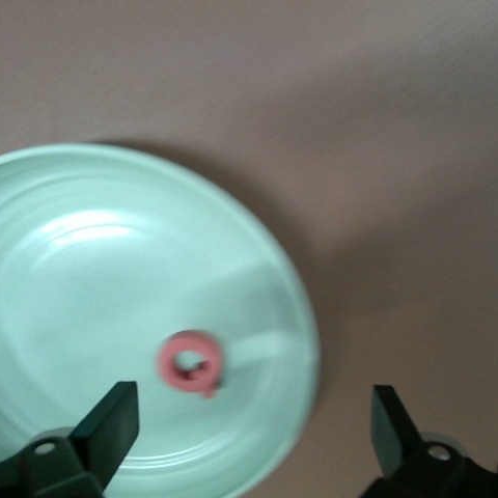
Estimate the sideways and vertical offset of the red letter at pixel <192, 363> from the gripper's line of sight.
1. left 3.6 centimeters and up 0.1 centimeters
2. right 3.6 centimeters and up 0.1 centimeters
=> 1. left 3.6 centimeters and up 0.1 centimeters
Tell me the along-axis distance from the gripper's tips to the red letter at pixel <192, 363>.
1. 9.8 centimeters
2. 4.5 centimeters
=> 2. 4.5 centimeters
